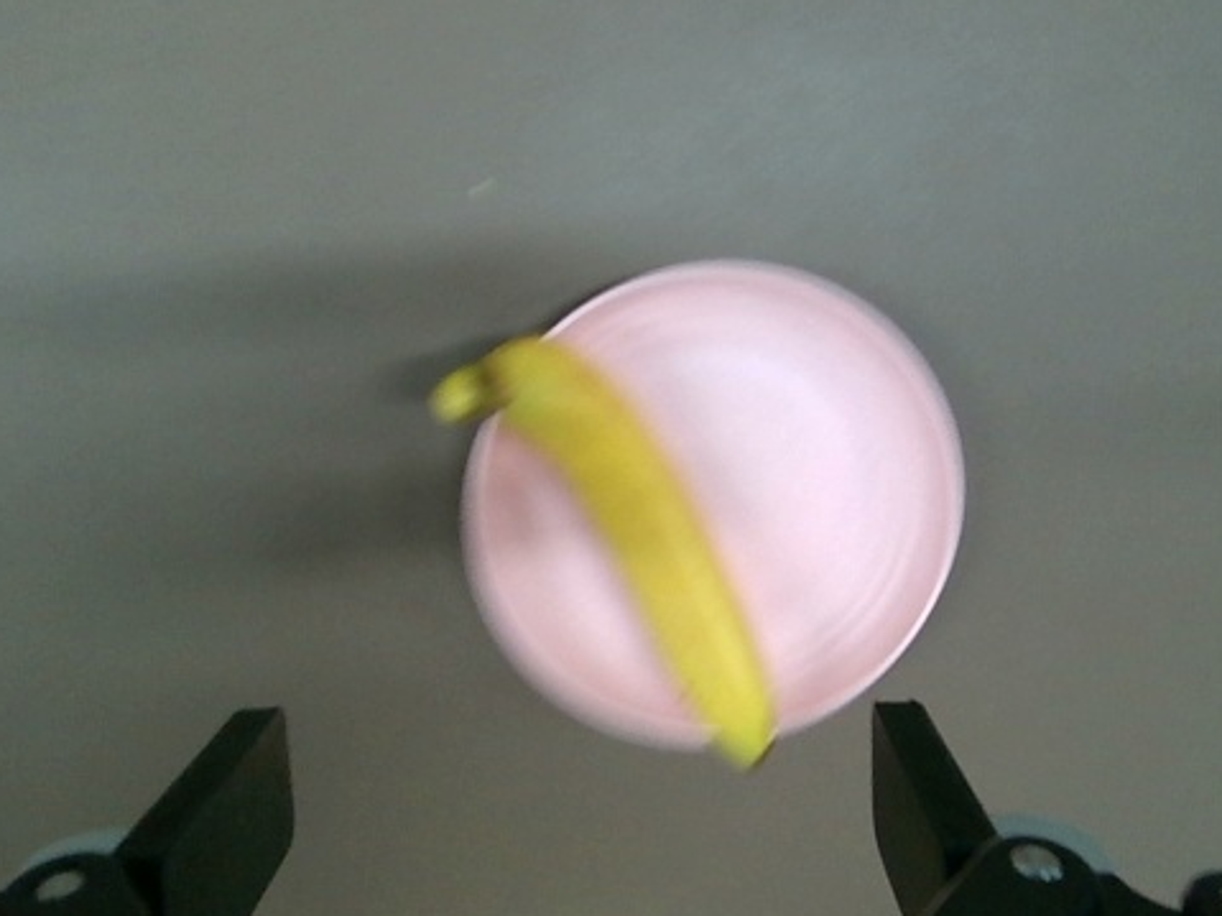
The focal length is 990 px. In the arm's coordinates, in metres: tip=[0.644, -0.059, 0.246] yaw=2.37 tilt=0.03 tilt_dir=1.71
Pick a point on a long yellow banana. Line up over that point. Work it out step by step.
Long yellow banana: pixel (557, 401)
Where the gripper would land: (598, 432)
Error right in the image ≈ -0.015 m
Error up in the image ≈ 0.013 m
Image right, in the arm's axes = (cos(yaw), sin(yaw)) = (cos(2.37), sin(2.37)) = (-0.717, 0.697)
Image up, in the arm's axes = (-sin(yaw), cos(yaw)) = (-0.697, -0.717)
Move = error right × image right + error up × image up = -0.015 × (-0.717, 0.697) + 0.013 × (-0.697, -0.717) = (0.002, -0.020) m
Goal = tip + move = (0.644, -0.059) + (0.002, -0.020) = (0.646, -0.079) m
Length of the move = √(0.002² + (-0.020)²) = 0.02010 m
Lined up before the move (within 0.02 m)? 0.02010 ≥ 0.02, so no
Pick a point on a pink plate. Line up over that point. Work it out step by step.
Pink plate: pixel (802, 419)
Where the gripper would land: (598, 432)
Error right in the image ≈ 0.084 m
Error up in the image ≈ 0.001 m
Image right, in the arm's axes = (cos(yaw), sin(yaw)) = (cos(2.37), sin(2.37)) = (-0.717, 0.697)
Image up, in the arm's axes = (-sin(yaw), cos(yaw)) = (-0.697, -0.717)
Move = error right × image right + error up × image up = 0.084 × (-0.717, 0.697) + 0.001 × (-0.697, -0.717) = (-0.061, 0.058) m
Goal = tip + move = (0.644, -0.059) + (-0.061, 0.058) = (0.583, -0.001) m
Length of the move = √((-0.061)² + 0.058²) = 0.084 m
Lined up before the move (within 0.02 m)? 0.084 ≥ 0.02, so no
